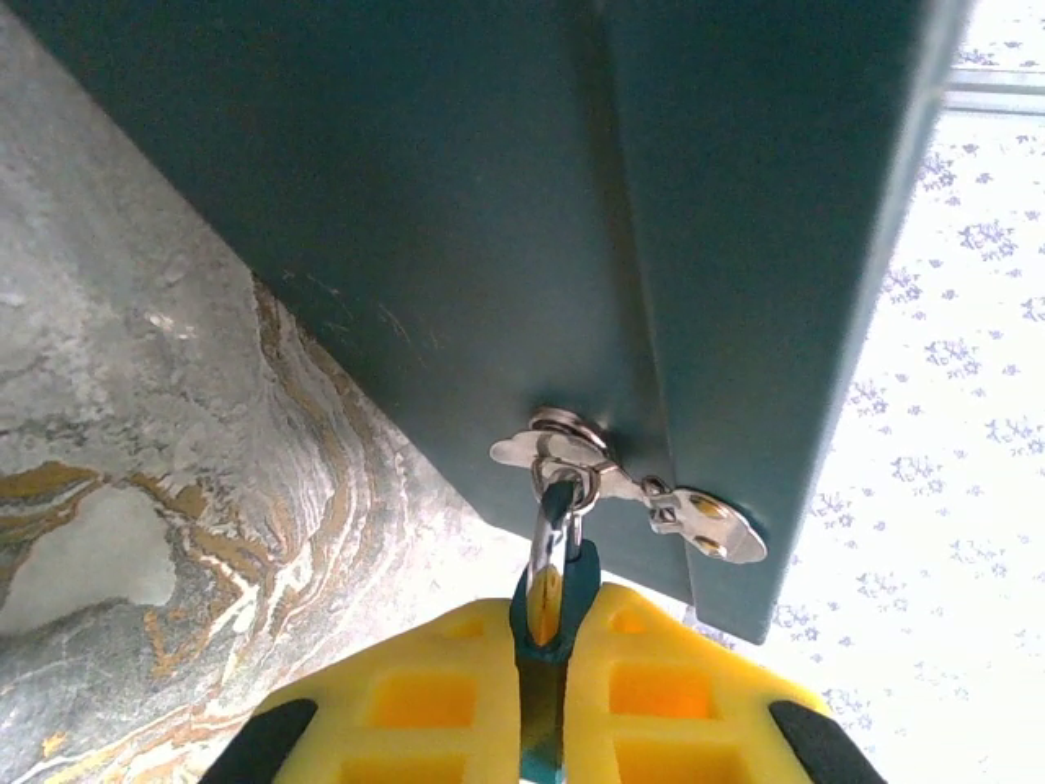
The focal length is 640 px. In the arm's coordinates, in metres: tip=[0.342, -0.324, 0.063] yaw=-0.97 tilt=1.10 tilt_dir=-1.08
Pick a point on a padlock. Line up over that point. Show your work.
Padlock: pixel (546, 572)
Where the gripper would land: (307, 534)
Gap right in the picture ≈ -0.001 m
Gap up in the picture ≈ 0.016 m (measured in the arm's xy plane; from this camera angle, the point appears below the landing spot)
Picture right, in the arm's axes = (cos(yaw), sin(yaw)) = (cos(-0.97), sin(-0.97)) = (0.565, -0.825)
Picture up, in the arm's axes = (-sin(yaw), cos(yaw)) = (0.825, 0.565)
Move = gap right × picture right + gap up × picture up = -0.001 × (0.565, -0.825) + 0.016 × (0.825, 0.565) = (0.013, 0.010) m
Target = tip + move = (0.342, -0.324) + (0.013, 0.010) = (0.355, -0.314) m
Length of the move = √(0.013² + 0.010²) = 0.016 m
Lined up to begin with (within 0.02 m)? 0.016 < 0.02, so yes
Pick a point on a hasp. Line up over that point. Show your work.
Hasp: pixel (653, 498)
Where the gripper would land: (307, 534)
Gap right in the picture ≈ 0.011 m
Gap up in the picture ≈ 0.021 m
Picture right, in the arm's axes = (cos(yaw), sin(yaw)) = (cos(-0.97), sin(-0.97)) = (0.565, -0.825)
Picture up, in the arm's axes = (-sin(yaw), cos(yaw)) = (0.825, 0.565)
Move = gap right × picture right + gap up × picture up = 0.011 × (0.565, -0.825) + 0.021 × (0.825, 0.565) = (0.024, 0.003) m
Target = tip + move = (0.342, -0.324) + (0.024, 0.003) = (0.366, -0.321) m
Length of the move = √(0.024² + 0.003²) = 0.024 m
Lined up to begin with (within 0.02 m)? 0.024 ≥ 0.02, so no
